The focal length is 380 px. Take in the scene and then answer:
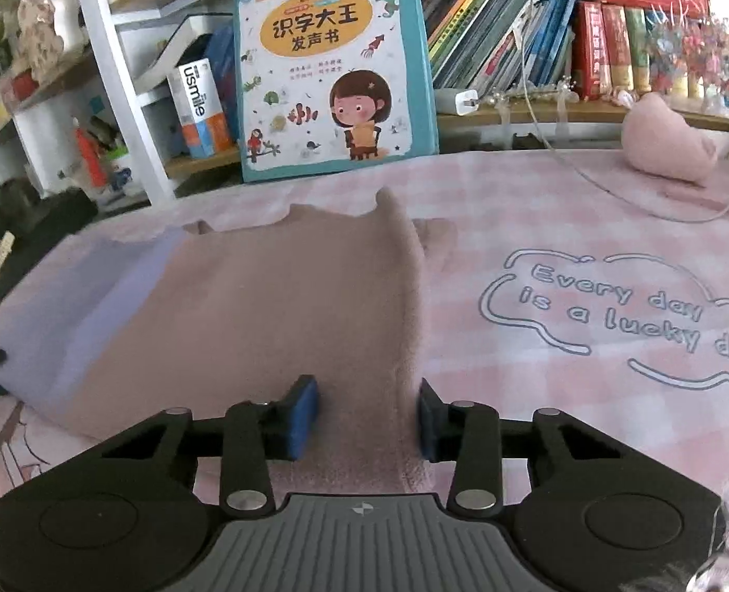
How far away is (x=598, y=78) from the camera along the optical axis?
15.84 inches

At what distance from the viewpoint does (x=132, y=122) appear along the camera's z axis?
458mm

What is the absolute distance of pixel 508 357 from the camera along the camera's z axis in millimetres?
178

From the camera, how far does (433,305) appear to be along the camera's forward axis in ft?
0.724

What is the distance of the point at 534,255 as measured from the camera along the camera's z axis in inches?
9.37

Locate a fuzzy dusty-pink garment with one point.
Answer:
[268, 312]

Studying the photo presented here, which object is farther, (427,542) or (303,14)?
(303,14)

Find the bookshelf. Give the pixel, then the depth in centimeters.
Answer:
(595, 111), 37.2 centimeters

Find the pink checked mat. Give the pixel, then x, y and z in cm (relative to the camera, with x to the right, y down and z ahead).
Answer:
(555, 238), at (13.4, -4.0, 24.9)

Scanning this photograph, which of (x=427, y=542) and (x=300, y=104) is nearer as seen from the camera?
(x=427, y=542)

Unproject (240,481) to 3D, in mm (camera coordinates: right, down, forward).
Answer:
(-22, 33, 61)

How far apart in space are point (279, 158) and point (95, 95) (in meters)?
0.738

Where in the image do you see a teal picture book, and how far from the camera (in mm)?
(332, 62), 397 mm

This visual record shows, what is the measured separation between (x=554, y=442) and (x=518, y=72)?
1.666 feet

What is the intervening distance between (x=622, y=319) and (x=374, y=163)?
320 millimetres

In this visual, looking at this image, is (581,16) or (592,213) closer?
(592,213)

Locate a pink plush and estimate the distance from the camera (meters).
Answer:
[670,139], 0.263 meters

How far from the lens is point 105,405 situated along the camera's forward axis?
0.167m

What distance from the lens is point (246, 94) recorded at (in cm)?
43.9

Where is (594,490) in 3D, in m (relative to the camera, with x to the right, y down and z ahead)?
(0.040, 0.034, 0.053)

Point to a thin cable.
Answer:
[595, 184]

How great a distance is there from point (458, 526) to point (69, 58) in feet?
2.509

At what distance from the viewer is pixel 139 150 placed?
1.599ft
